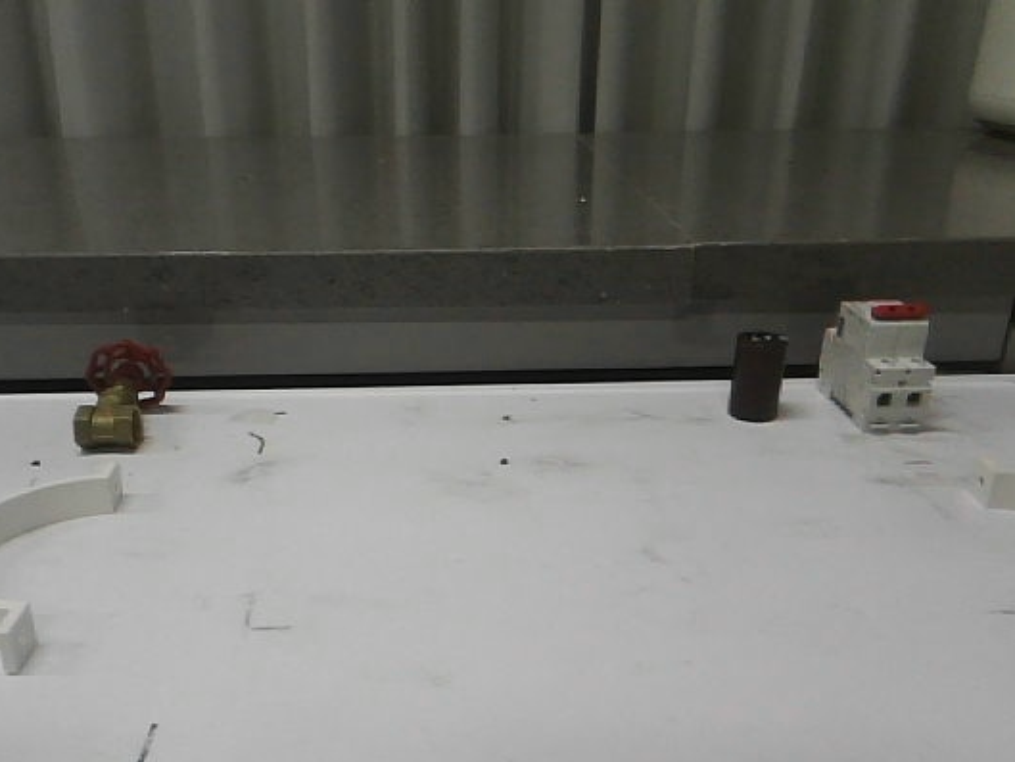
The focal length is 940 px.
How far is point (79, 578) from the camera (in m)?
0.444
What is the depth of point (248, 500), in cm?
51.3
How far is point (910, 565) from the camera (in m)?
0.443
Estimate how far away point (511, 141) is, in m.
1.275
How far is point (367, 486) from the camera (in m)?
0.529
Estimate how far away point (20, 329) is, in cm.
65.3
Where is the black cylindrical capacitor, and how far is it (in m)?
(758, 359), 0.576 m
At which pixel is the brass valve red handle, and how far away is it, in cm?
(133, 375), 60.0 cm
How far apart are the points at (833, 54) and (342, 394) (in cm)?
98.0
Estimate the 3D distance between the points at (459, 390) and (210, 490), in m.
0.203
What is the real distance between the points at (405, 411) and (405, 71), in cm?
71.7
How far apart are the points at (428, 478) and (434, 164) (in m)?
0.858
